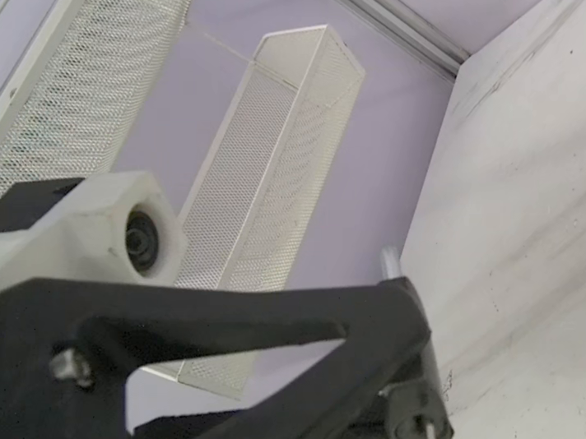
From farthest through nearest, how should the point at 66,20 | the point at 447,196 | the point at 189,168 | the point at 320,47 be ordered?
the point at 189,168, the point at 447,196, the point at 320,47, the point at 66,20

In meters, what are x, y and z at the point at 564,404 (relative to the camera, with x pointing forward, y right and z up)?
(0.299, 0.161, -0.105)

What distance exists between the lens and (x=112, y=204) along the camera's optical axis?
0.178 m

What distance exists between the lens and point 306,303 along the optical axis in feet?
0.384

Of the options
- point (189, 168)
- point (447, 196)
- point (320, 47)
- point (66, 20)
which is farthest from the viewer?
point (189, 168)

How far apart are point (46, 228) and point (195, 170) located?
46.3 centimetres

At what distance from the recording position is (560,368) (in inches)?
12.39

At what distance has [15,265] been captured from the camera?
16.6cm

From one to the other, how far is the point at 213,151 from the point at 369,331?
1.740 ft

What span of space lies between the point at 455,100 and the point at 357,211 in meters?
0.179

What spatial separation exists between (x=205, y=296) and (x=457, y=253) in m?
0.427

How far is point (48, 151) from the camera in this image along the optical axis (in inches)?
19.98

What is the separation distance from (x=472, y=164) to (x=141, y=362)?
19.49 inches

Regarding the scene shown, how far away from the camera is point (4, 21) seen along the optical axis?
60.8 cm

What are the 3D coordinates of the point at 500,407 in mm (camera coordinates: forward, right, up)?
(356, 143, -122)

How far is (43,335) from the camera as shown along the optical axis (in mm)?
114

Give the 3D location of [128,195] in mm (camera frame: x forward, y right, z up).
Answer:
(185, -45, 6)

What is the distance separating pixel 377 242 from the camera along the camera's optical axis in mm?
685

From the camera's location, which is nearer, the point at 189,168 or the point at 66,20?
the point at 66,20

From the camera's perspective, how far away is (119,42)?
1.714 feet

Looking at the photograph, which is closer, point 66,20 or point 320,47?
point 66,20
